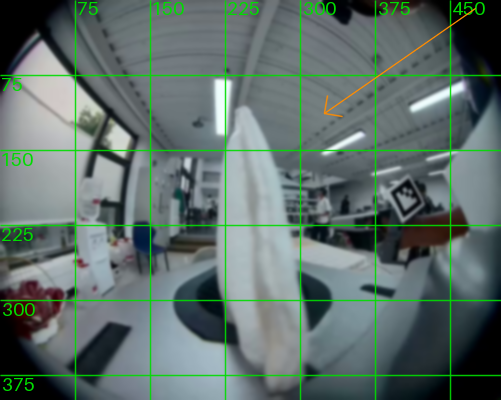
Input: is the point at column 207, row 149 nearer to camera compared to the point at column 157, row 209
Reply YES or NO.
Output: NO
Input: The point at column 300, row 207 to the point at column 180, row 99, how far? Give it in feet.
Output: I'd say 12.9ft.
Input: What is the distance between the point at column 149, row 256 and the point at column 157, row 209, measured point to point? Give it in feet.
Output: That's roughly 3.5ft.
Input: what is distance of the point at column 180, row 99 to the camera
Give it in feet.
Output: The point at column 180, row 99 sits about 4.8ft away.
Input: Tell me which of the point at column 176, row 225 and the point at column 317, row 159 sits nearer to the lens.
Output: the point at column 176, row 225
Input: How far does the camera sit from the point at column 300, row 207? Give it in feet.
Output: About 11.5ft from the camera.
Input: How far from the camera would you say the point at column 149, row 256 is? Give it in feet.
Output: The camera is 4.0ft from the point at column 149, row 256.
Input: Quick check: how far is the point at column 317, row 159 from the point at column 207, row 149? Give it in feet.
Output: About 12.3ft, straight-line.
